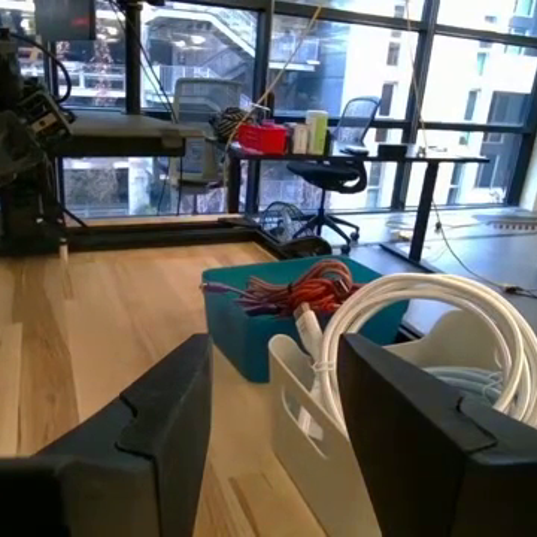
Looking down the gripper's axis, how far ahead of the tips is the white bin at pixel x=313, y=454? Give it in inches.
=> 5.1 in.
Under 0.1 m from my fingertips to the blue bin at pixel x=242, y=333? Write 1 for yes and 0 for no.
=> 0
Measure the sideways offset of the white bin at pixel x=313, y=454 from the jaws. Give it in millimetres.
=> 35 mm to the right.
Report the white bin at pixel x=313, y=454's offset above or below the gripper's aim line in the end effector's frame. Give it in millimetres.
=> 144 mm down.
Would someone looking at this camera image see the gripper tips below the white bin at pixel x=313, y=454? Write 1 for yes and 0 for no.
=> 0.
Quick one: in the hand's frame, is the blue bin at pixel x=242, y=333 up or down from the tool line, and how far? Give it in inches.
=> 5.6 in down.
